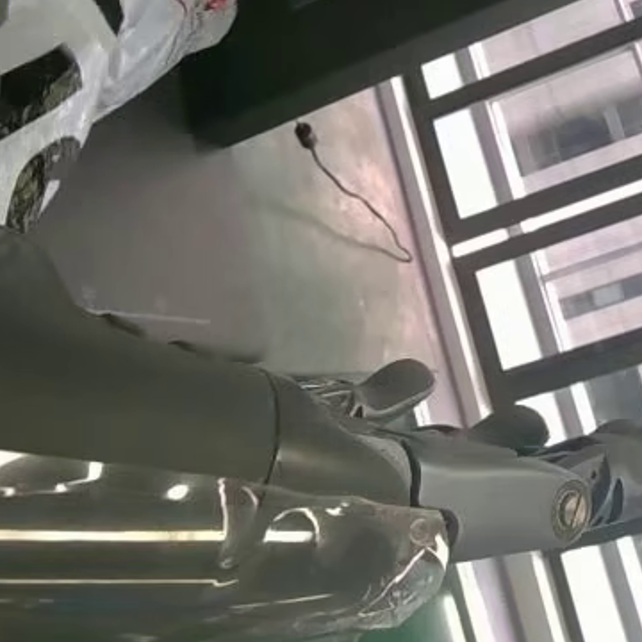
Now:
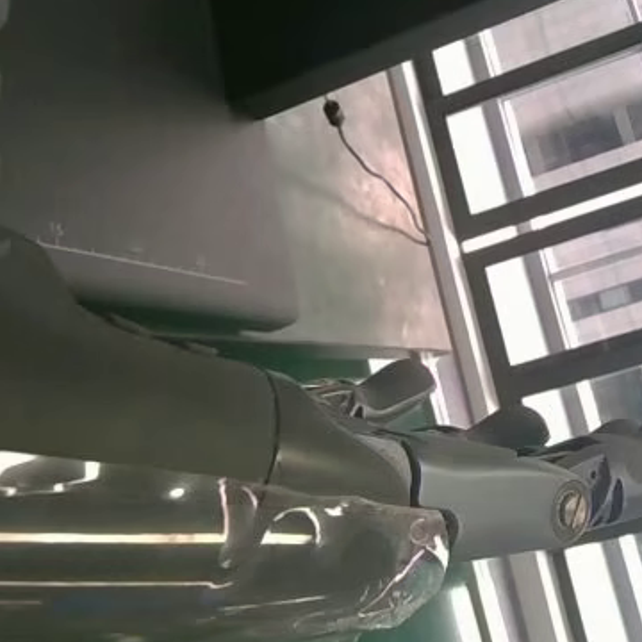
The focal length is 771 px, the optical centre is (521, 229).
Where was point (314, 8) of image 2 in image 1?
[280, 30]
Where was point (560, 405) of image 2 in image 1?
[555, 408]
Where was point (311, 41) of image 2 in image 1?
[277, 66]
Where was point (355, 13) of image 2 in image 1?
[322, 35]
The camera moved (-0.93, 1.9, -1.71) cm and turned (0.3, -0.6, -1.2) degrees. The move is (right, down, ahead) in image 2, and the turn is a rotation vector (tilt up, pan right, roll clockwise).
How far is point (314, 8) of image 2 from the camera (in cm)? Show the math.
Same point in image 1: (280, 30)
Lens distortion: small
Corrected for the turn = (280, 30) rotated by (-0.3, 0.6, 1.2) degrees = (293, 30)
Shift in y = 30 - 8 = 22 px
Pixels from centre = 30 - 229 = -199 px
Depth = (focal length × move down - pixels from centre × move ahead) / shift = (771 × 1.9 - (-199) × (-1.71)) / 22 = (1464.9 - 340.29) / 22 = 1124.61 / 22 = 51.1 cm
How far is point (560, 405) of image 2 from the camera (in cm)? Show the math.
Same point in image 1: (555, 408)
Lens distortion: small
Corrected for the turn = (555, 408) rotated by (-0.3, 0.6, 1.2) degrees = (559, 413)
Shift in y = 413 - 405 = 8 px, too small to triangulate
Estimated depth ≈ 257.0 cm
